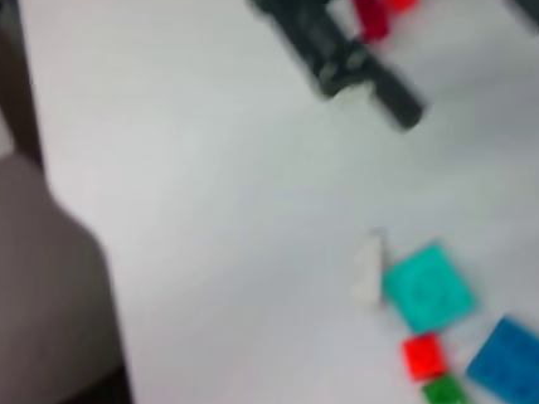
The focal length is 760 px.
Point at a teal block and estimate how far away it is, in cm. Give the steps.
Location: (427, 288)
Opposite edges: (404, 259), (449, 323)
Size in the image = sqrt((449 - 404)^2 + (323 - 259)^2) = 78 px
Real size ≈ 3.5 cm
Depth = focal length * real size / size in the image = 760 * 3.5 / 78 = 34.1 cm
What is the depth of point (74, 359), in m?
1.00
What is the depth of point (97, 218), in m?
0.41
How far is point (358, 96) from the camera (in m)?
0.41
